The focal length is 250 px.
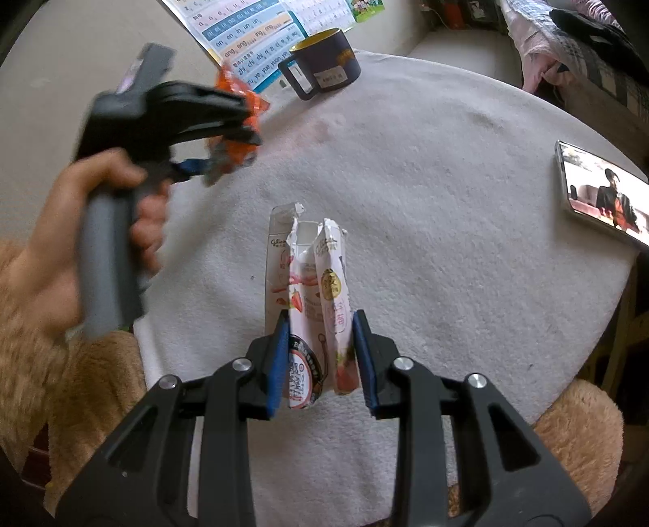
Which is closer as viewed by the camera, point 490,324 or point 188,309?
point 490,324

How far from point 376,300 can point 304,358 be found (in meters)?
0.065

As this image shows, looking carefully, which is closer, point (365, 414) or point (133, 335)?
point (365, 414)

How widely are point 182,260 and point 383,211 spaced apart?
237 mm

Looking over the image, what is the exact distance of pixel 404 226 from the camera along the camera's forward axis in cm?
16.2

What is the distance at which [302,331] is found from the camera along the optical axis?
10.6 cm

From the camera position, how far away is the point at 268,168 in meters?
0.271

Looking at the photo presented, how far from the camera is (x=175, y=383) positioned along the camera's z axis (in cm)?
6.2

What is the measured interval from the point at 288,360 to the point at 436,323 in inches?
3.29

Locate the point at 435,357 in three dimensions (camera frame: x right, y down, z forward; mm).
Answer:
(61, 55, 117)

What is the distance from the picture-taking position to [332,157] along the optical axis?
22.9 cm

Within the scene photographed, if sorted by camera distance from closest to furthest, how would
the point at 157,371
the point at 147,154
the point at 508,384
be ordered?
the point at 508,384 → the point at 147,154 → the point at 157,371

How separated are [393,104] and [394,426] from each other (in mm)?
291

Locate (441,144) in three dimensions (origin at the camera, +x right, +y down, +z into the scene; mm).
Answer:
(100, -94, 179)

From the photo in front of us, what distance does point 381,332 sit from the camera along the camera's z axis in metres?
0.138

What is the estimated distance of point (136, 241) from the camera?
0.106m

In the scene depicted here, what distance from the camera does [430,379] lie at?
0.066 m

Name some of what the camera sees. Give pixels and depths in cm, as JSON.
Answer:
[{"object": "pink wrapper", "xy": [314, 300], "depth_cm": 11.5}]
